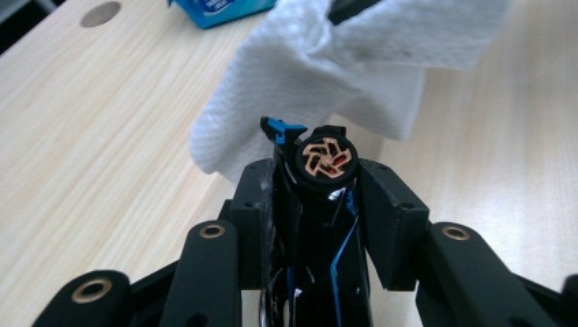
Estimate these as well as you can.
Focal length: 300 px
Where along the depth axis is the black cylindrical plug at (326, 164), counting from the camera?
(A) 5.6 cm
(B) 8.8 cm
B
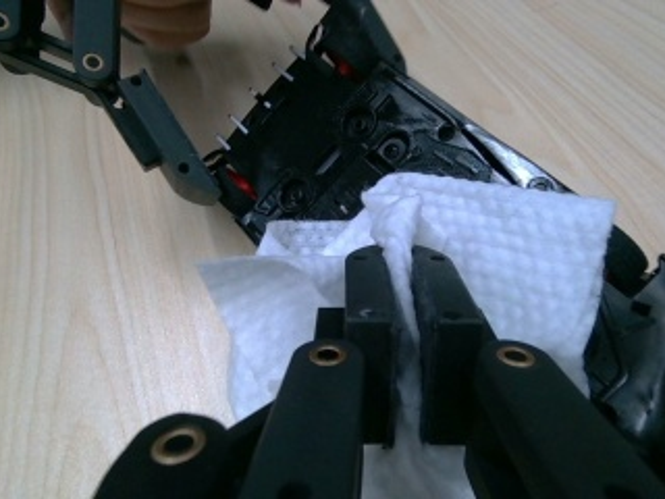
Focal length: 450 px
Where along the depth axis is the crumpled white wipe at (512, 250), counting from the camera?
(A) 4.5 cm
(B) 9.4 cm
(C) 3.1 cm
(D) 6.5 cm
B
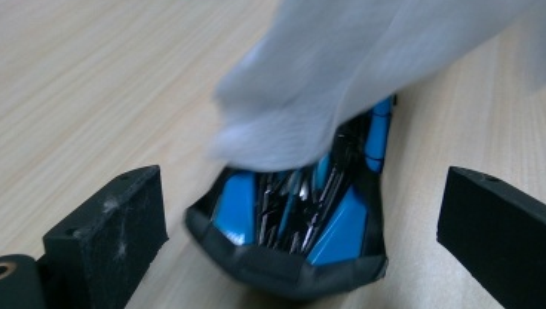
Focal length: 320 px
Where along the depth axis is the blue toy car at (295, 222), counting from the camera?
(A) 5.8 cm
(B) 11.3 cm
B
